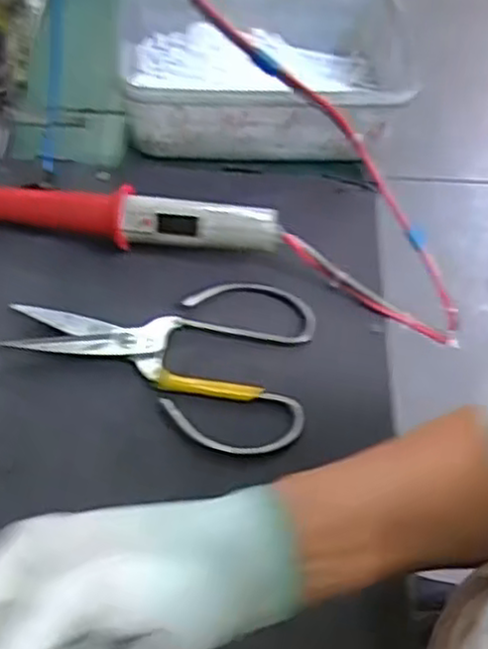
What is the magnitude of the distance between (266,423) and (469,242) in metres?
1.265

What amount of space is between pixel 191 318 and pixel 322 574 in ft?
0.764

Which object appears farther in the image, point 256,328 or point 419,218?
point 419,218

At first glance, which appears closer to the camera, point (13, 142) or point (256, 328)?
point (256, 328)

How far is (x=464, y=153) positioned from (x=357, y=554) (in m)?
1.618

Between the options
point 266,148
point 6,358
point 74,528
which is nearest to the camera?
point 74,528

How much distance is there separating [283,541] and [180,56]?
0.490 m

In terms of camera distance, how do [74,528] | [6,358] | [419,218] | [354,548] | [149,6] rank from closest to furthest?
[74,528] → [354,548] → [6,358] → [149,6] → [419,218]

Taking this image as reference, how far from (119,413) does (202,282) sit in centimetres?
12.1

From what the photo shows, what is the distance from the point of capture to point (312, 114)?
1.873 feet

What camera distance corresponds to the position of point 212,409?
46.2 centimetres

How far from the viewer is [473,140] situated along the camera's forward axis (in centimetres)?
181.6

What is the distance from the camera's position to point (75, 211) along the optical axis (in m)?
0.526

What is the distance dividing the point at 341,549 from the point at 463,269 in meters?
1.323

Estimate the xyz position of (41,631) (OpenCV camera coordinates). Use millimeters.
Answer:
(-74, 111, 251)

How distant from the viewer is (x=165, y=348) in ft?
1.599

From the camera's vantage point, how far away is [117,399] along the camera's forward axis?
46.3cm

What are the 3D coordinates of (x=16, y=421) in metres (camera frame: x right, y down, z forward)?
(-0.144, 0.062, 0.454)

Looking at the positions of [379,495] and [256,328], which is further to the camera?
[256,328]

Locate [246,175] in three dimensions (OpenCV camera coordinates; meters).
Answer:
(0.001, -0.115, 0.599)

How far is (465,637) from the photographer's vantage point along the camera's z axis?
0.225m

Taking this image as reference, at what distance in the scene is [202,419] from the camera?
457mm

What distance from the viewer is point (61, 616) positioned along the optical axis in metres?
0.253
